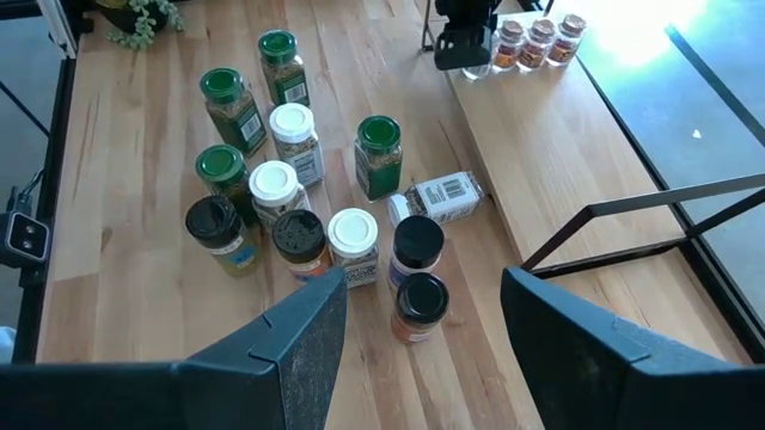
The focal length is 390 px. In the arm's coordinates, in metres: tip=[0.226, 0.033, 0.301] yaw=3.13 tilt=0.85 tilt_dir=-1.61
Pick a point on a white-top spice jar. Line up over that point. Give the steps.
White-top spice jar: at (293, 127)
Going straight down, the gripper lands at: (388, 378)
Offset right in the image ≈ -0.103 m
Offset up in the image ≈ 0.229 m
Image right, in the arm's axes = (cos(yaw), sin(yaw)) = (cos(3.13), sin(3.13)) = (-1.000, 0.012)
Image up, in the arm's axes = (-sin(yaw), cos(yaw)) = (-0.012, -1.000)
Move = offset right · image right + offset up · image up = -0.103 · (-1.000, 0.012) + 0.229 · (-0.012, -1.000) = (0.100, -0.230) m
Goal = tip + move = (0.226, 0.033) + (0.100, -0.230) = (0.326, -0.197) m
Distance to move = √(0.100² + (-0.230)²) = 0.251 m
Lined up to begin with (within 0.02 m)? 0.251 ≥ 0.02, so no
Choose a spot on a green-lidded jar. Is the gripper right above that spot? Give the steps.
Green-lidded jar: at (232, 108)
Going straight down, the gripper lands at: (388, 378)
Offset right in the image ≈ -0.181 m
Offset up in the image ≈ 0.275 m
Image right, in the arm's axes = (cos(yaw), sin(yaw)) = (cos(3.13), sin(3.13)) = (-1.000, 0.012)
Image up, in the arm's axes = (-sin(yaw), cos(yaw)) = (-0.012, -1.000)
Move = offset right · image right + offset up · image up = -0.181 · (-1.000, 0.012) + 0.275 · (-0.012, -1.000) = (0.178, -0.277) m
Goal = tip + move = (0.226, 0.033) + (0.178, -0.277) = (0.404, -0.244) m
Distance to move = √(0.178² + (-0.277)²) = 0.329 m
Lined up (within 0.02 m)? 0.329 ≥ 0.02, so no
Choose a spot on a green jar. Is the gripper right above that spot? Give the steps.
Green jar: at (280, 59)
Going straight down, the gripper lands at: (388, 378)
Offset right in the image ≈ -0.134 m
Offset up in the image ≈ 0.340 m
Image right, in the arm's axes = (cos(yaw), sin(yaw)) = (cos(3.13), sin(3.13)) = (-1.000, 0.012)
Image up, in the arm's axes = (-sin(yaw), cos(yaw)) = (-0.012, -1.000)
Move = offset right · image right + offset up · image up = -0.134 · (-1.000, 0.012) + 0.340 · (-0.012, -1.000) = (0.130, -0.342) m
Goal = tip + move = (0.226, 0.033) + (0.130, -0.342) = (0.356, -0.309) m
Distance to move = √(0.130² + (-0.342)²) = 0.366 m
Lined up (within 0.02 m)? 0.366 ≥ 0.02, so no
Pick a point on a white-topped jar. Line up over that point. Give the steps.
White-topped jar: at (280, 196)
Going straight down, the gripper lands at: (388, 378)
Offset right in the image ≈ -0.106 m
Offset up in the image ≈ 0.147 m
Image right, in the arm's axes = (cos(yaw), sin(yaw)) = (cos(3.13), sin(3.13)) = (-1.000, 0.012)
Image up, in the arm's axes = (-sin(yaw), cos(yaw)) = (-0.012, -1.000)
Move = offset right · image right + offset up · image up = -0.106 · (-1.000, 0.012) + 0.147 · (-0.012, -1.000) = (0.104, -0.148) m
Goal = tip + move = (0.226, 0.033) + (0.104, -0.148) = (0.330, -0.115) m
Distance to move = √(0.104² + (-0.148)²) = 0.181 m
Lined up to begin with (within 0.02 m)? 0.181 ≥ 0.02, so no
